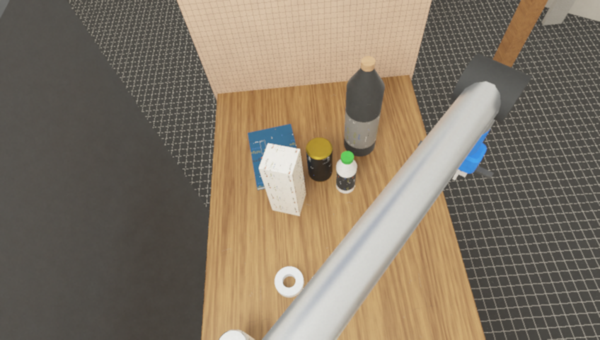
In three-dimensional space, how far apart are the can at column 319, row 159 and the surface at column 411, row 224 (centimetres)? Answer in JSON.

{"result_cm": 57.7}

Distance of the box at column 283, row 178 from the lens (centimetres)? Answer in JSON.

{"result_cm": 81.7}

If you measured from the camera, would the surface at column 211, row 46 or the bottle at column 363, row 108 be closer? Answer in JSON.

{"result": "bottle at column 363, row 108"}

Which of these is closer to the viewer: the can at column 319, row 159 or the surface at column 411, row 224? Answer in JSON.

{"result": "surface at column 411, row 224"}

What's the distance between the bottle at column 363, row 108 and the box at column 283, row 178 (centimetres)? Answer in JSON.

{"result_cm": 25.1}

